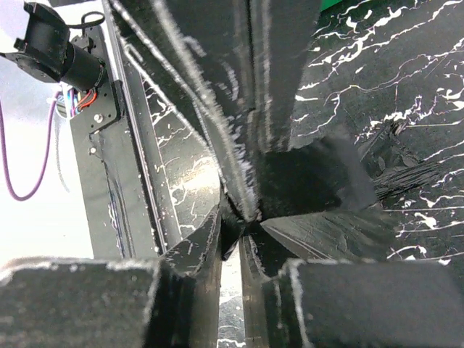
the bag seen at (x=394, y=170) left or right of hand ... right
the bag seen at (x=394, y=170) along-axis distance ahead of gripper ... 12.1 centimeters
